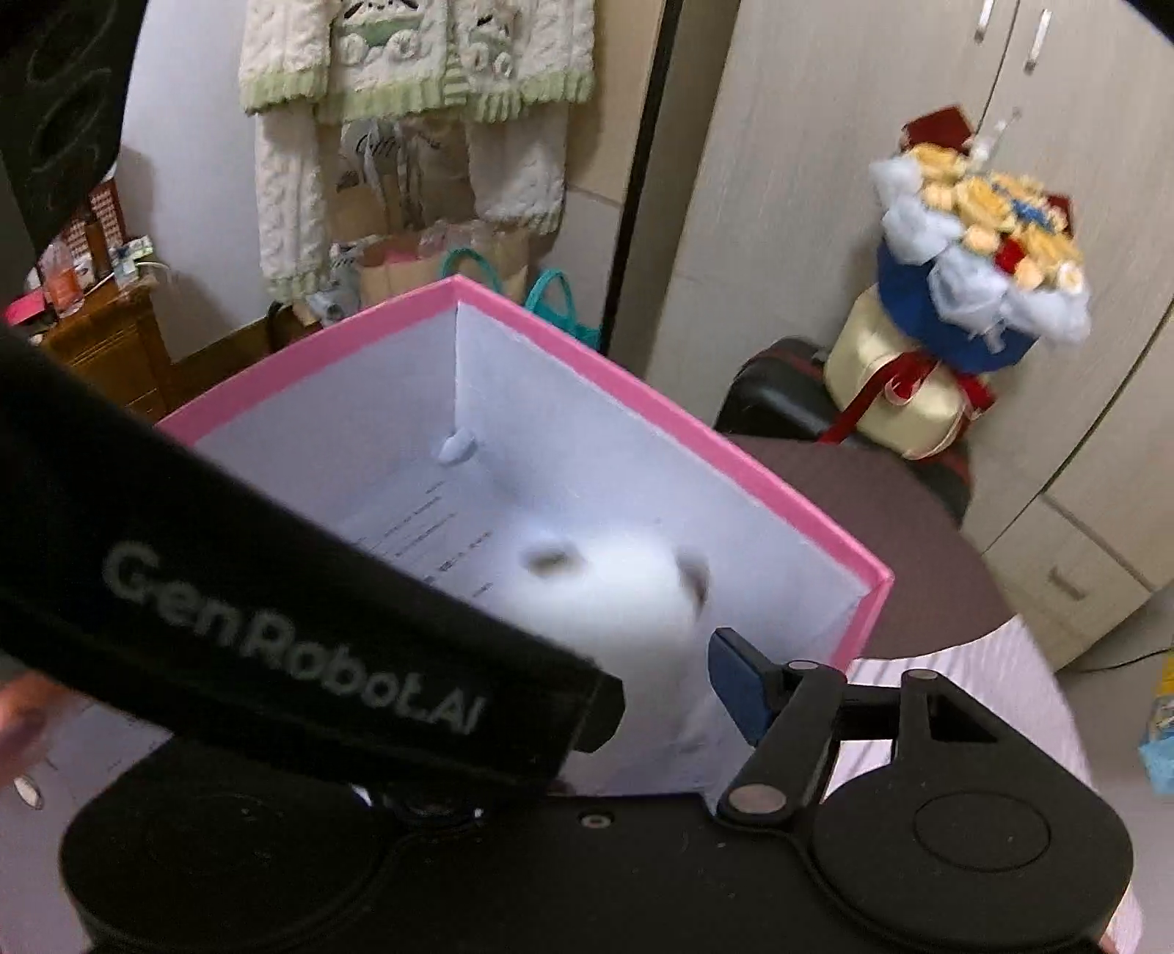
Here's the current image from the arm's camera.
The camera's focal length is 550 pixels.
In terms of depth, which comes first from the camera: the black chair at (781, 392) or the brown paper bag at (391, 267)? The black chair sits closer.
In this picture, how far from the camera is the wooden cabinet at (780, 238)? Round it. 70 centimeters or so.
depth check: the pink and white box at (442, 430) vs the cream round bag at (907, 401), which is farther The cream round bag lies farther out.
